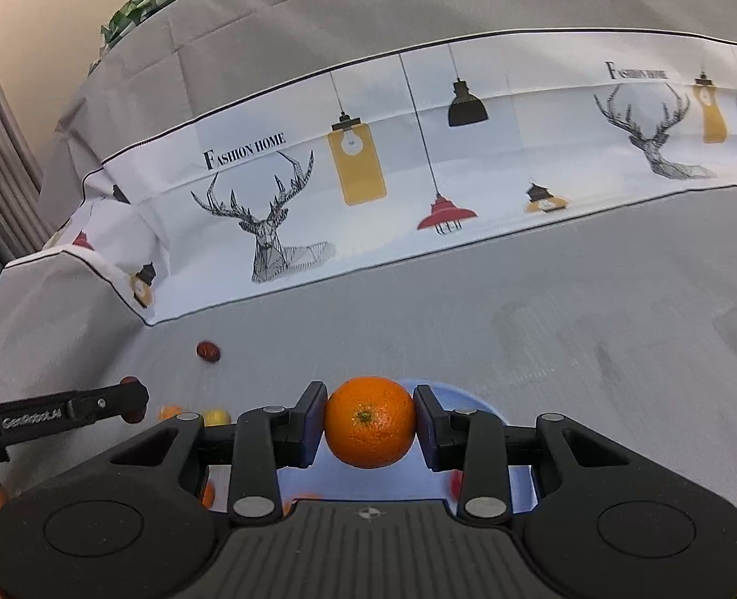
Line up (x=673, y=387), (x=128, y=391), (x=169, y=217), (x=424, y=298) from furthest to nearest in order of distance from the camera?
(x=169, y=217) → (x=424, y=298) → (x=673, y=387) → (x=128, y=391)

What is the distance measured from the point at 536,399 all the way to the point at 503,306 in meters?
0.111

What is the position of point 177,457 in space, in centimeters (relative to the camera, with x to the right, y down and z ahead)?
(-4.0, 3.3, 7.0)

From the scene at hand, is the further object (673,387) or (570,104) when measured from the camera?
(570,104)

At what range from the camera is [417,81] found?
477 millimetres

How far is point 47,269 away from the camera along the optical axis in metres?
0.385

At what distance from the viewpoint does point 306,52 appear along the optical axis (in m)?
0.467

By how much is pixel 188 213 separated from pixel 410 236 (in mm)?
335

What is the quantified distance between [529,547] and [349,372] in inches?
13.03

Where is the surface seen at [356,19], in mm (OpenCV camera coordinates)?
(-16, -381, 440)

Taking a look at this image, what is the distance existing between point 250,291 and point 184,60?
1.231ft

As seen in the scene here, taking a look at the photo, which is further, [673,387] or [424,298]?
[424,298]

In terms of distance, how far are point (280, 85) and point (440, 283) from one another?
1.166 ft

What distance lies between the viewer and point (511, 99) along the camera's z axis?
47.3cm

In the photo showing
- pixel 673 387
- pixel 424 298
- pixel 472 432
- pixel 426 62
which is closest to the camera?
pixel 472 432

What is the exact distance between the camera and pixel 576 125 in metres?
0.477

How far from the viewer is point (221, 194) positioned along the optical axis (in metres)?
0.554

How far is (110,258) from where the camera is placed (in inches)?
18.54

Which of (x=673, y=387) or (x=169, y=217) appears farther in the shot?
(x=169, y=217)

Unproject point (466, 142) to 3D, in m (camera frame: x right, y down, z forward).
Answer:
(0.136, -0.217, 0.509)

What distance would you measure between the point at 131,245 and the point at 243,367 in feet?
0.942

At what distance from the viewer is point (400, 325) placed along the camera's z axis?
40.1cm

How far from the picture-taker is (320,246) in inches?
21.34
